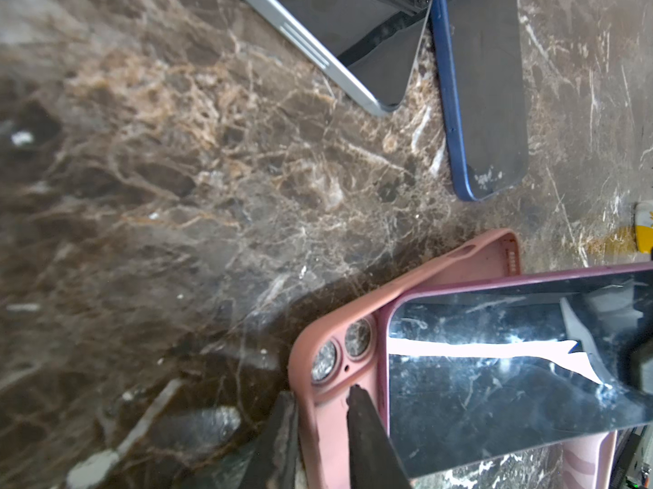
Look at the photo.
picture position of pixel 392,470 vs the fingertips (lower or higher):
lower
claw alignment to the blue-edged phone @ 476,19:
76 mm to the right and 109 mm up
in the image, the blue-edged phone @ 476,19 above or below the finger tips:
above
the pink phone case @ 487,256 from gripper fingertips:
114 mm
